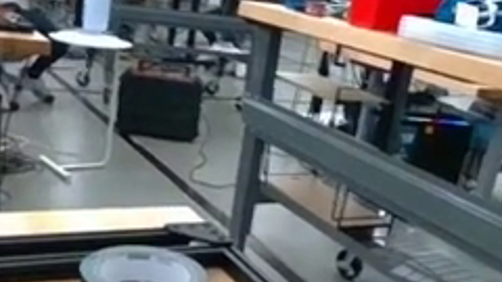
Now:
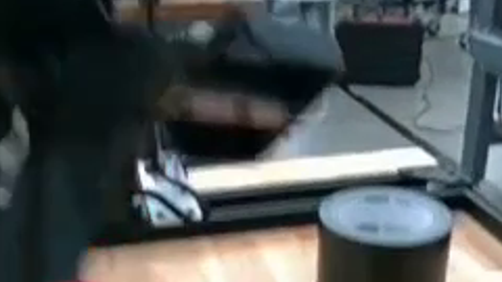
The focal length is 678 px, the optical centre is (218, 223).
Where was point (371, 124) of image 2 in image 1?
[150, 174]
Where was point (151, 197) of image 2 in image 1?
out of view
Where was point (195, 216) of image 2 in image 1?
out of view
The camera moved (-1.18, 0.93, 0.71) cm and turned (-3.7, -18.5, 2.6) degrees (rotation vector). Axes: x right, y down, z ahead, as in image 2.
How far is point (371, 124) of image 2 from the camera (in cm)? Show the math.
Match in image 1: (150, 174)
Lens distortion: small
Corrected for the turn = (150, 174) rotated by (3.7, 18.5, -2.6) degrees = (369, 126)
Parallax in x = 369 - 371 = -2 px, too small to triangulate
Depth ~ 339.9 cm
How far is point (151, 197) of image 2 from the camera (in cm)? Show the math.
Match in image 1: out of view, so can't triangulate
Depth ~ 69.5 cm
